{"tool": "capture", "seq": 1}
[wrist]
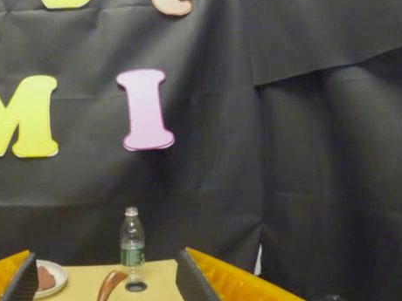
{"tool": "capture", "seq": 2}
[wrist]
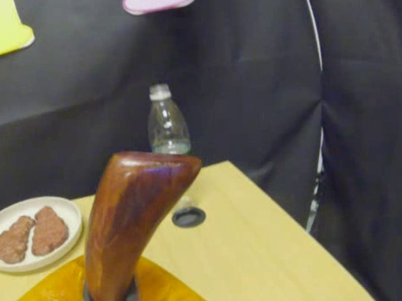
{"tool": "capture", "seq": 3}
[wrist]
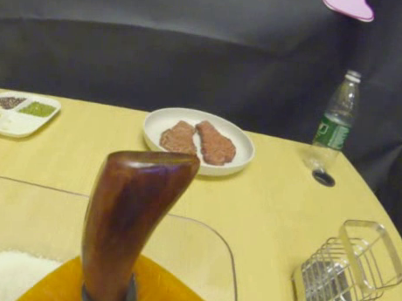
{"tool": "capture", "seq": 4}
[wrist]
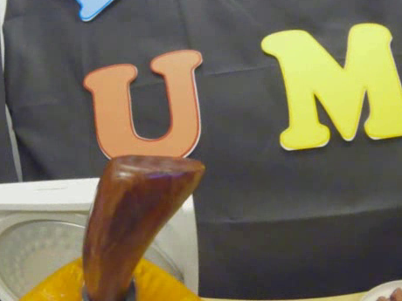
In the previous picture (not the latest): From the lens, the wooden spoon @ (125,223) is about 8.1 cm away.
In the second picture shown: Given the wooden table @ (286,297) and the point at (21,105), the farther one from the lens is the point at (21,105).
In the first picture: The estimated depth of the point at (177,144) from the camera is 93.5 cm.
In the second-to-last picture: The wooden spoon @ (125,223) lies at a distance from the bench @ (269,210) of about 35.0 cm.
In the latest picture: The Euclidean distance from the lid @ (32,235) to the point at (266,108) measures 56.6 cm.
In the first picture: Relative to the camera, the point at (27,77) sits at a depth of 76.7 cm.
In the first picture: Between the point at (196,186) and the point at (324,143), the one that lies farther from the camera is the point at (196,186).
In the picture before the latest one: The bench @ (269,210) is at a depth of 39.8 cm.
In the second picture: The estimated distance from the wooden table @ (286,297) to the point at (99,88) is 55.9 cm.
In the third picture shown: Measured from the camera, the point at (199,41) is 62.2 cm away.
